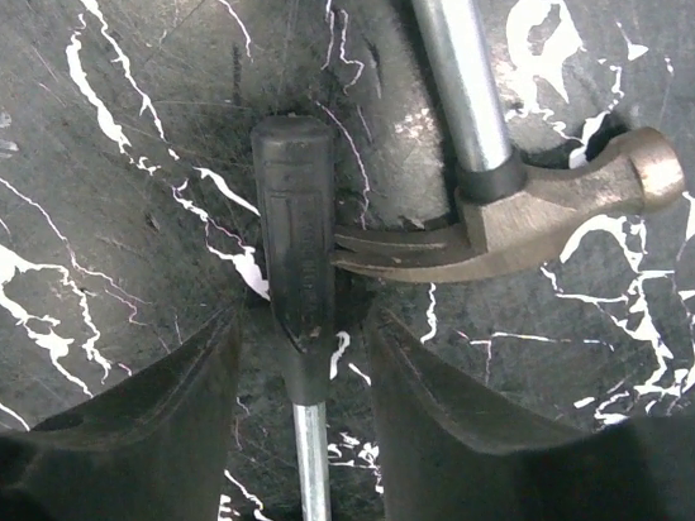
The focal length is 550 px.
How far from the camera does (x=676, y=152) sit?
0.475 ft

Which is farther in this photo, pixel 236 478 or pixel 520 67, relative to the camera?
pixel 236 478

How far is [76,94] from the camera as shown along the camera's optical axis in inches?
4.92

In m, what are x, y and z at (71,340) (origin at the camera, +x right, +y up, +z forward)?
(-0.082, -0.024, 0.158)

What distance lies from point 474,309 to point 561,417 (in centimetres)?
5.6

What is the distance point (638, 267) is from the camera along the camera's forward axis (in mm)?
161

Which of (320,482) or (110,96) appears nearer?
(110,96)

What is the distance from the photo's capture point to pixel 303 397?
0.519ft

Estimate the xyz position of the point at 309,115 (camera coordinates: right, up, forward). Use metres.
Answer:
(-0.009, 0.035, 0.131)

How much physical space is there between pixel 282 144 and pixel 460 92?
3.9 cm

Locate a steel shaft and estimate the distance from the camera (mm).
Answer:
[313, 467], 176 mm

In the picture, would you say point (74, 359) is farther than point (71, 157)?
Yes

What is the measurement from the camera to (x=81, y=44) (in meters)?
0.120

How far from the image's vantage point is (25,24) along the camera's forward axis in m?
0.117

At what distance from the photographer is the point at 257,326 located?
16.1 centimetres

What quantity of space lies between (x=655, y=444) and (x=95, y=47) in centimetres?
13.0

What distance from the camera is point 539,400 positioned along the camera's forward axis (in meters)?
0.183
